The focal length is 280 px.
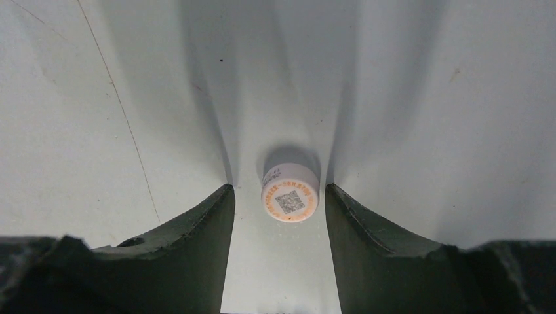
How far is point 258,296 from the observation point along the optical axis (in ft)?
0.66

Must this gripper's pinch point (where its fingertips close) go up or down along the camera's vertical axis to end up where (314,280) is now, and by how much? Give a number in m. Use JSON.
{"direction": "down", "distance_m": 0.064}

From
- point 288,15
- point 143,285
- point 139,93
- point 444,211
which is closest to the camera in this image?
point 143,285

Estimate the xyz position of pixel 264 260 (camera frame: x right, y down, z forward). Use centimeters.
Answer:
(-1.0, 6.7, 18.2)

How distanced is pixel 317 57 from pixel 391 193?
0.264 ft

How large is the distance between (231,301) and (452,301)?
0.19m

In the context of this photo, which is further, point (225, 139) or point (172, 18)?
point (225, 139)

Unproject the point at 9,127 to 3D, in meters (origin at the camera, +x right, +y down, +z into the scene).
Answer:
(-0.142, -0.016, 0.147)

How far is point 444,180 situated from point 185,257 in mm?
129

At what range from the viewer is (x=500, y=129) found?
128 millimetres

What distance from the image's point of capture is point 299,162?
0.14m

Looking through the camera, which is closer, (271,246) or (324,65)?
(324,65)

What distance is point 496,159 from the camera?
0.443ft

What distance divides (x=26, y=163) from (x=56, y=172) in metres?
0.02

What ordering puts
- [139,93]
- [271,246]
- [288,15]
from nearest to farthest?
[288,15]
[139,93]
[271,246]

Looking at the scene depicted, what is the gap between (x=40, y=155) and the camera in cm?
15.4

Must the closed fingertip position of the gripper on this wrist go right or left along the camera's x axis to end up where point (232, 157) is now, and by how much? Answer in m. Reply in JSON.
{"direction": "left", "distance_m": 0.024}

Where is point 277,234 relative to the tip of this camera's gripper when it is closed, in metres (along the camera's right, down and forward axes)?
(-0.001, 0.029, 0.020)

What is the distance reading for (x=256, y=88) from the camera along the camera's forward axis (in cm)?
12.7

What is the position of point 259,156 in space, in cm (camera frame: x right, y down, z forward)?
(-1.0, -0.1, 14.4)

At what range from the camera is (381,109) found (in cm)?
12.7

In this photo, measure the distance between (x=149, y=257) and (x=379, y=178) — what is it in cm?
11.6

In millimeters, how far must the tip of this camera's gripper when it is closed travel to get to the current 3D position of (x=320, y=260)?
61

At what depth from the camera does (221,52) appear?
0.12 meters

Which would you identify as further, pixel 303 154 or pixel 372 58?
pixel 303 154

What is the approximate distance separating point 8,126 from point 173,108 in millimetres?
92

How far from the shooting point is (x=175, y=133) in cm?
14.1
